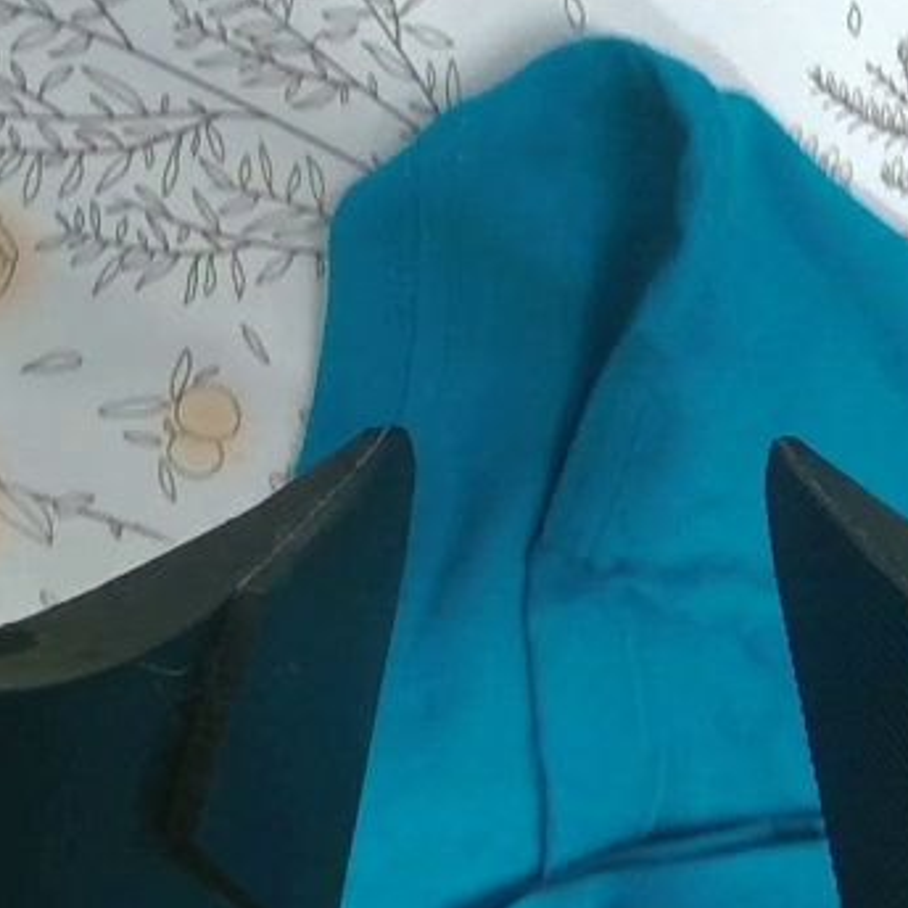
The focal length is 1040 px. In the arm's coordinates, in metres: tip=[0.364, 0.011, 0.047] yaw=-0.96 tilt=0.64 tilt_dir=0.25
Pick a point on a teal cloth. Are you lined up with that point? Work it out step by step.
Teal cloth: pixel (605, 286)
Spot straight below the gripper: (541, 399)
Error right in the image: about 0.010 m
Error up in the image: about 0.020 m
Image right, in the arm's axes = (cos(yaw), sin(yaw)) = (cos(-0.96), sin(-0.96)) = (0.574, -0.819)
Image up, in the arm's axes = (-sin(yaw), cos(yaw)) = (0.819, 0.574)
Move = error right * image right + error up * image up = 0.010 * (0.574, -0.819) + 0.020 * (0.819, 0.574) = (0.022, 0.003) m
Goal = tip + move = (0.364, 0.011) + (0.022, 0.003) = (0.386, 0.014) m
Length of the move = sqrt(0.022^2 + 0.003^2) = 0.022 m
Lined up (within 0.02 m)? 0.022 >= 0.02, so no
